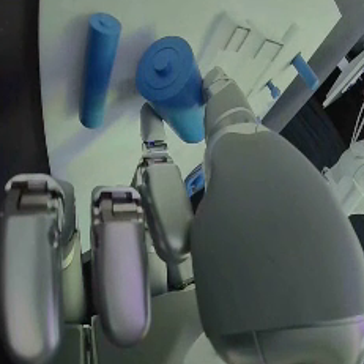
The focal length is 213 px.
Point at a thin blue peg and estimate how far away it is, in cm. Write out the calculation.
Position in the image: (98, 70)
Edges: (92, 128), (105, 14)
Span in the image = sqrt((105 - 92)^2 + (128 - 14)^2) = 115 px
Real span ≈ 5.0 cm
Depth = focal length * real span / span in the image = 213 * 5.0 / 115 = 9.3 cm
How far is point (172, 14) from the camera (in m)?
0.109
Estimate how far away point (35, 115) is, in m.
0.097
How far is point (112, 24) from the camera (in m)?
0.079
